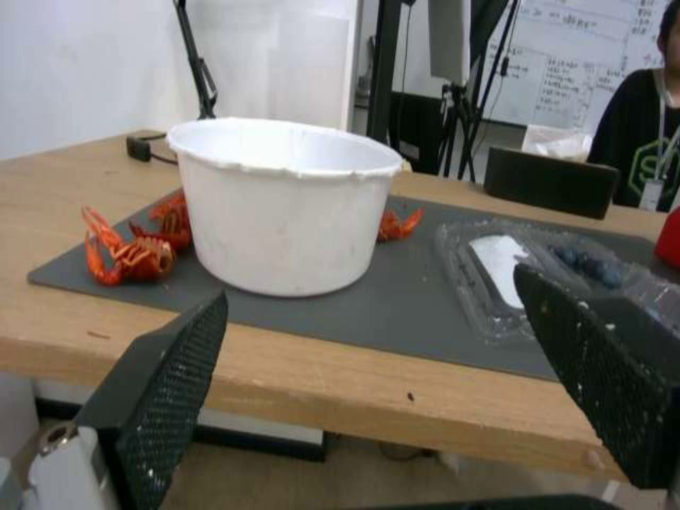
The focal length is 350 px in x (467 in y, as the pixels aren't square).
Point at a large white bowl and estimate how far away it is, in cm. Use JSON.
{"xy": [287, 197], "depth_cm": 26.2}
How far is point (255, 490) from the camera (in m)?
1.01
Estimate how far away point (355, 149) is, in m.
0.43
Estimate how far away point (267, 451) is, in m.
1.11
